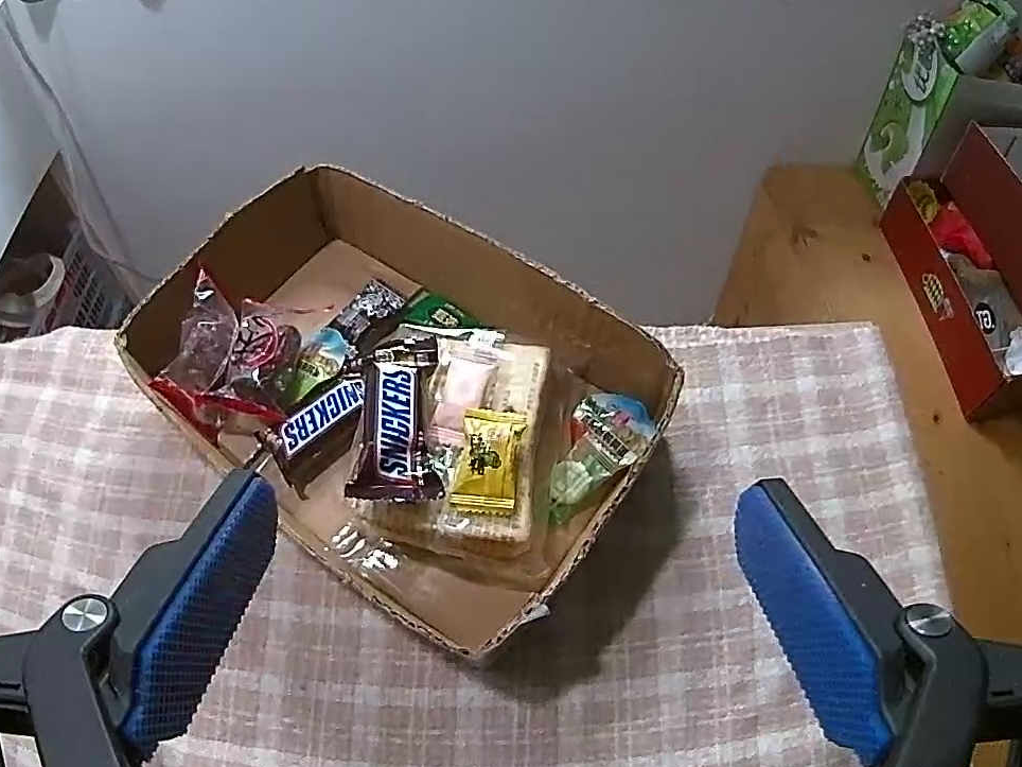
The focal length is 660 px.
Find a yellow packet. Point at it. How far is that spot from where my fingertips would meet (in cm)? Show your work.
Where the fingertips would meet: pixel (505, 486), depth ≈ 12.9 cm
Yellow packet: pixel (488, 469), depth ≈ 28.0 cm
Forward = object depth - fingertip depth = 28.0 - 12.9 = 15.1 cm
Right of the fingertips ≈ -0.6 cm
Down from the fingertips ≈ 3.5 cm
Straight-line distance = √(forward² + right² + down²) = √(15.1² + (-0.6)² + 3.5²) = 15.5 cm
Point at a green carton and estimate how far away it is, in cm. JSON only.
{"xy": [912, 103], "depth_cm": 66.4}
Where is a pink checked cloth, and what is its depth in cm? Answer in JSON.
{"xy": [456, 761], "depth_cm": 24.2}
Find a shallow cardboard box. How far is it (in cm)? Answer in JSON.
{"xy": [456, 243], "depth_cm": 35.5}
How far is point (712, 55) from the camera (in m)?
0.69
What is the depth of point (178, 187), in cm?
81.3
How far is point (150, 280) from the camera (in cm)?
96.2
